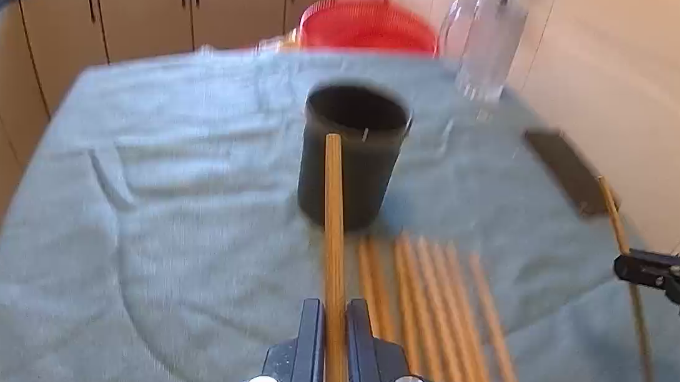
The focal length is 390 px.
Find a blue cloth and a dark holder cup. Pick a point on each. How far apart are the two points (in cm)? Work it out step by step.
Blue cloth: pixel (157, 250), depth: about 28.5 cm
Dark holder cup: pixel (371, 123), depth: about 31.1 cm
Offset in the image plane: about 20.2 cm
Depth offset = 31.1 - 28.5 = 2.6 cm
Distance = sqrt(offset in the image plane^2 + depth offset^2) = sqrt(20.2^2 + 2.6^2) = 20.4 cm
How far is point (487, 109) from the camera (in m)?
0.525
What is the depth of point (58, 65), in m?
1.188
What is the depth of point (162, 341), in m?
0.233
